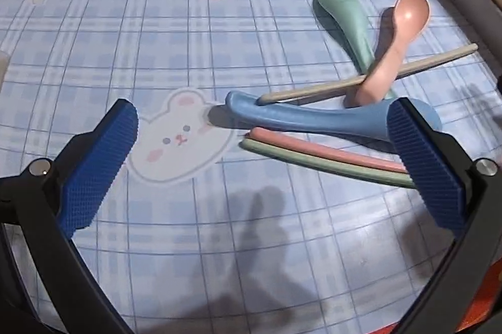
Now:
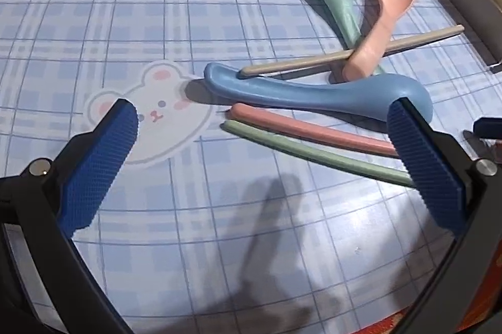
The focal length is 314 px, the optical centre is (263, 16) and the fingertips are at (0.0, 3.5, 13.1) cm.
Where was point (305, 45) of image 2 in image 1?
[321, 71]
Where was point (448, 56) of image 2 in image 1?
[461, 76]
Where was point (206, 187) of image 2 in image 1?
[225, 203]
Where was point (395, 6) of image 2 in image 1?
[409, 28]
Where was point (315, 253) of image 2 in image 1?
[323, 264]
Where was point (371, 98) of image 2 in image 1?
[382, 122]
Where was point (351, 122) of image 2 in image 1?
[363, 143]
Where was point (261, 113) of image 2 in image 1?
[278, 136]
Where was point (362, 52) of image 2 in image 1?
[375, 76]
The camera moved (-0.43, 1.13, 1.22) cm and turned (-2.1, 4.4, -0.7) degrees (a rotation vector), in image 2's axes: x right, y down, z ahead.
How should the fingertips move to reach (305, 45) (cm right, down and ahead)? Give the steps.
Match in image 1: (321, 71)
Lens distortion: small
Corrected for the turn = (321, 71) rotated by (2.1, -4.4, 0.7) degrees = (296, 59)
Disparity in y = 59 - 45 = 14 px
Pixels from centre = 59 - 16 = 43 px
Depth = (focal length * move down - pixels from centre * move ahead) / disparity = (314 * 1.13 - 43 * 1.22) / 14 = (354.82 - 52.46) / 14 = 302.36 / 14 = 21.6 cm
Right of the camera = (x - centre x) * depth / focal length = (305 - 263) * 21.6 / 314 = 2.9 cm
Down from the camera = (y - centre y) * depth / focal length = (45 - 16) * 21.6 / 314 = 2.0 cm
From the fingertips = (right, down, depth) - fingertips = (2.9, 2.0, 21.6) - (0.0, 3.5, 13.1) = (2.9, -1.5, 8.5) cm
Would the fingertips close on that exact spot? no
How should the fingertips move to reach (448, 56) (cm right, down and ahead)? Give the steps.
Match in image 1: (461, 76)
Lens distortion: too large to triangulate
Estimated depth ~ 23.2 cm
Right of the camera ~ 15.8 cm
Down from the camera ~ 3.4 cm
From the fingertips = (right, down, depth) - fingertips = (15.8, 3.4, 23.2) - (0.0, 3.5, 13.1) = (15.8, -0.1, 10.1) cm
Would the fingertips close on that exact spot? no
